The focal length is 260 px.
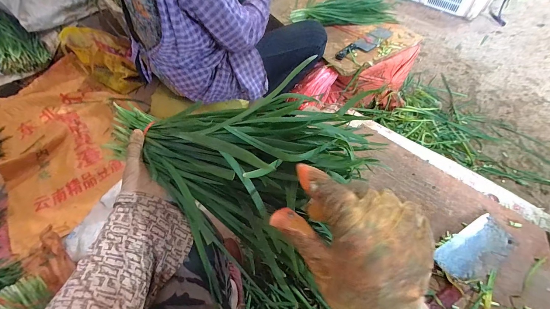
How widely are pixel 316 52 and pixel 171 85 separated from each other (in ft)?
1.630

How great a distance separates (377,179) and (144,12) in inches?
27.88

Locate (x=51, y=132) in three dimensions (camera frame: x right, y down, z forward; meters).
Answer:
(-1.003, -0.098, 1.145)

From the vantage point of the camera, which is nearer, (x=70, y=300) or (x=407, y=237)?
(x=407, y=237)

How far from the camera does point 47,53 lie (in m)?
1.382

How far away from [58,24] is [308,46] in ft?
4.547

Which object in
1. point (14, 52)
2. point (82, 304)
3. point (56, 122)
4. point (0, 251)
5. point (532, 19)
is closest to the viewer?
point (82, 304)

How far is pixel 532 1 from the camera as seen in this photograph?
1677mm

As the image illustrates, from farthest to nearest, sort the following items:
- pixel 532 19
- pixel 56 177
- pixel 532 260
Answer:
pixel 532 19, pixel 56 177, pixel 532 260

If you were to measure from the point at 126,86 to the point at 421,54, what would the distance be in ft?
5.006

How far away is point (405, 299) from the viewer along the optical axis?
7.07 inches

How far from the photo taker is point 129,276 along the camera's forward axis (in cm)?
30.7

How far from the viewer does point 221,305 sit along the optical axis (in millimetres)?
398

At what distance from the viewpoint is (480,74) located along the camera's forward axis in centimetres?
125.7

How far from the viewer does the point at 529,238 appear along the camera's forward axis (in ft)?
1.785

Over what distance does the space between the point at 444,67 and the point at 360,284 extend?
4.804 feet

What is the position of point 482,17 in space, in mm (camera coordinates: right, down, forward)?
(1268, -840, 1561)

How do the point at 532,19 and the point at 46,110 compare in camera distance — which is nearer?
the point at 46,110

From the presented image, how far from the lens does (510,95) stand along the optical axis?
3.838ft

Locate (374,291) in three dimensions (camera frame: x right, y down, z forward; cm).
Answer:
(6.7, 9.2, 17.1)

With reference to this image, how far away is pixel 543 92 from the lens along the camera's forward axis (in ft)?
3.880

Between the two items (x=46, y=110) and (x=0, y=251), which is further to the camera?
(x=46, y=110)

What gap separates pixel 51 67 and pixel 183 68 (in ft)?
3.653
